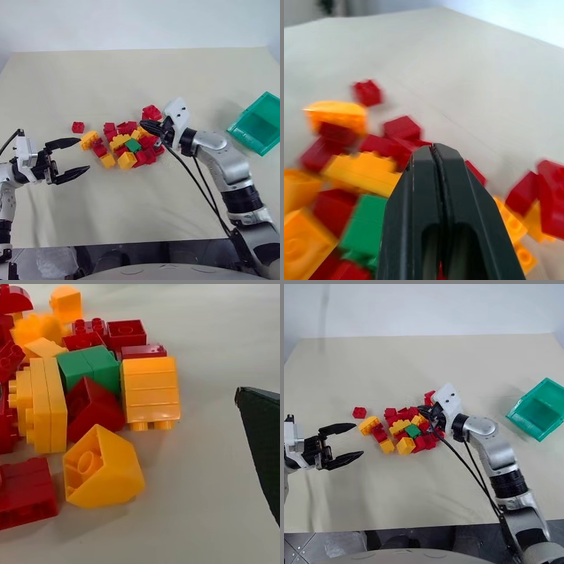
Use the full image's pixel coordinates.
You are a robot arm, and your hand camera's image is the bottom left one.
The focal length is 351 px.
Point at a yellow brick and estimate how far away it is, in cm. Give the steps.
Pixel: (148, 393)
Opposite edges: (123, 395), (178, 391)
Apparent span = √((178 − 123)² + (395 − 391)²) = 55 px
Real span ≈ 3.3 cm
Distance = focal length × real span ÷ apparent span = 351 × 3.3 ÷ 55 = 21.1 cm
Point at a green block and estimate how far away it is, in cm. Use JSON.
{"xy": [91, 366], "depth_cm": 22.3}
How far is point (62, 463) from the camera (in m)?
0.200
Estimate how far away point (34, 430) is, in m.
0.195
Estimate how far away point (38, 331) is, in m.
0.289
